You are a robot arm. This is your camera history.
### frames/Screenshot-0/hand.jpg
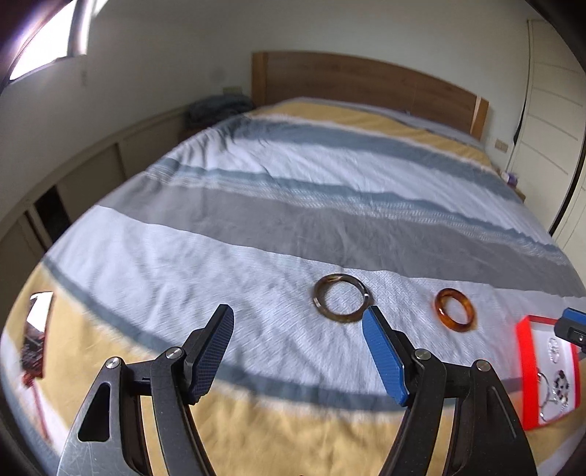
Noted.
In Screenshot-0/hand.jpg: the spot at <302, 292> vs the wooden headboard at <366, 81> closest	the spot at <302, 292>
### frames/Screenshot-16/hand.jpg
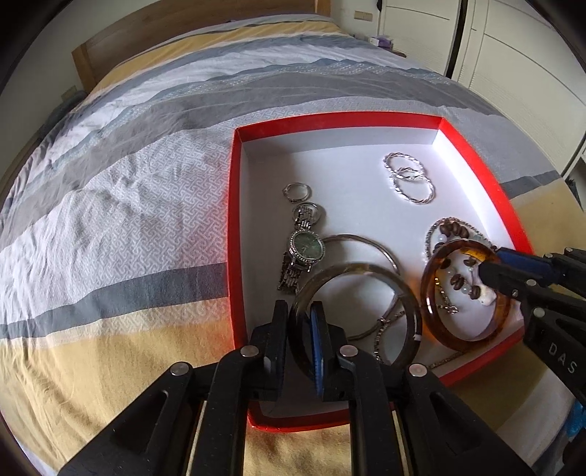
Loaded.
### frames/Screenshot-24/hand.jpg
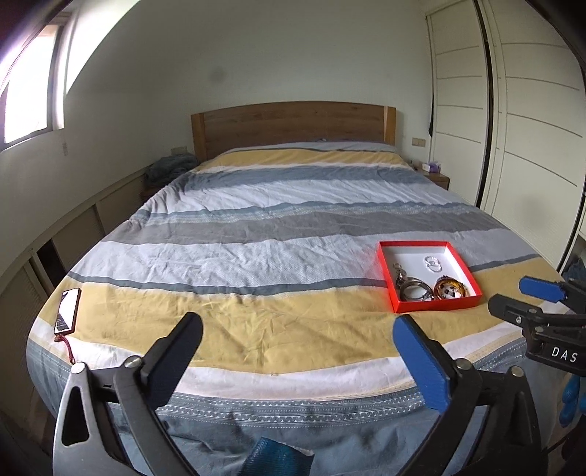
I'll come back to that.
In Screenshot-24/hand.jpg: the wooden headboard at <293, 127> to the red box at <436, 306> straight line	182.6 centimetres
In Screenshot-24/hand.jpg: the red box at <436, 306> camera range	36.3 centimetres
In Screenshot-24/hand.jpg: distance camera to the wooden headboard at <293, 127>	174.2 centimetres
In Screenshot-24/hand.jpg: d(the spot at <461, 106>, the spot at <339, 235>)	190.5 centimetres
